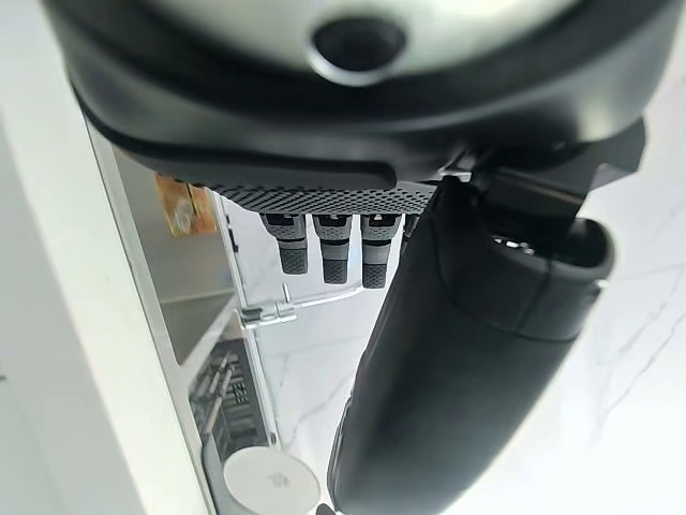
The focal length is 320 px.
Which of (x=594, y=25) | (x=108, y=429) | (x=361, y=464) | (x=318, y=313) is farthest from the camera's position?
(x=318, y=313)

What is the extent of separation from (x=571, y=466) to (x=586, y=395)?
0.649 feet

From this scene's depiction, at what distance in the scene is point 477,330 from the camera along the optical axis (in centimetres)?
6.7

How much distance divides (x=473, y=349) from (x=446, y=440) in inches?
0.99

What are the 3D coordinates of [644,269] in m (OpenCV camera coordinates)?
(0.689, -0.005, 0.781)

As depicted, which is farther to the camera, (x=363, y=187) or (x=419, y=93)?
(x=363, y=187)

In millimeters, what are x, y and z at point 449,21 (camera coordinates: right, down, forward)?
(12, -32, 42)

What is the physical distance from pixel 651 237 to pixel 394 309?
0.984 m

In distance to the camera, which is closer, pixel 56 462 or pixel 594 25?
pixel 594 25

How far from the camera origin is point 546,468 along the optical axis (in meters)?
0.845

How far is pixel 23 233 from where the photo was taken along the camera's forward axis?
0.167 meters

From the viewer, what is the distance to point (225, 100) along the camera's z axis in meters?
0.054

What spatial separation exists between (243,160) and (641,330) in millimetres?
1043

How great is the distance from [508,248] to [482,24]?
3.5cm

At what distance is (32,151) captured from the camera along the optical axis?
162 millimetres

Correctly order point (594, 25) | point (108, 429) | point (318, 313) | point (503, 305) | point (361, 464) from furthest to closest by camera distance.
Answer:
point (318, 313)
point (108, 429)
point (361, 464)
point (503, 305)
point (594, 25)

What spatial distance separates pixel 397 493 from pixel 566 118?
9.0 centimetres

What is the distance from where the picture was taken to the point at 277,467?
0.470m

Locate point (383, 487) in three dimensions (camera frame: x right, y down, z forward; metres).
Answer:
(0.006, 0.055, 0.084)

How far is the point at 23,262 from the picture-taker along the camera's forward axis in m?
0.173

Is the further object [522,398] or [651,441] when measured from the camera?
[651,441]

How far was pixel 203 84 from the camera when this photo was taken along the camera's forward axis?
0.173 ft

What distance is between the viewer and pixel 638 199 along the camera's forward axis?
0.756m
